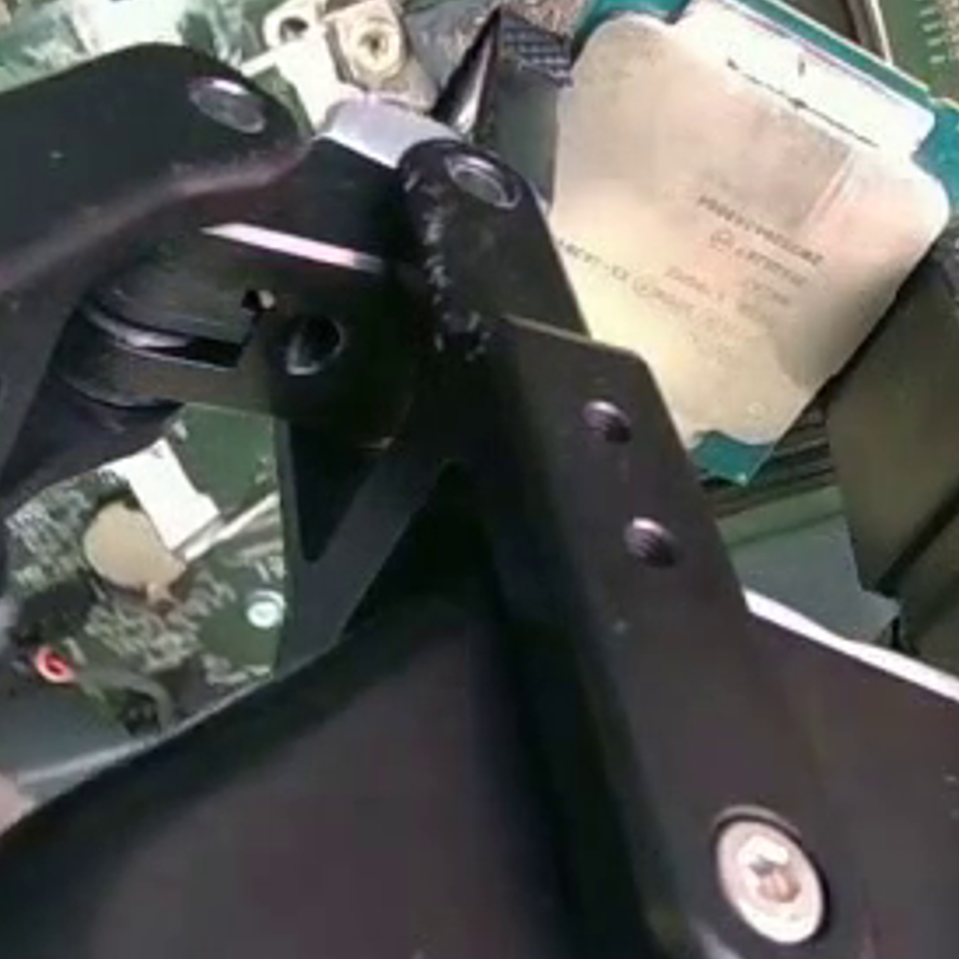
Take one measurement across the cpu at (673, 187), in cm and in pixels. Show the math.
Real size: about 4.3 cm
Endpoints: (553, 110), (877, 318)
Size in pixels = sqrt((877 - 553)^2 + (318 - 110)^2) = 385 px
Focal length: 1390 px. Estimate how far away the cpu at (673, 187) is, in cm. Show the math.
Depth = focal length * real size / size in pixels = 1390 * 4.3 / 385 = 15.5 cm
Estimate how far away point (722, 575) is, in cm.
8.1
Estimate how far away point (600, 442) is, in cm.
8.7
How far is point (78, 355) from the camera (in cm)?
10.1
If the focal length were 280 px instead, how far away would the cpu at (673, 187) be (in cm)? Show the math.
Depth = focal length * real size / size in pixels = 280 * 4.3 / 385 = 3.1 cm
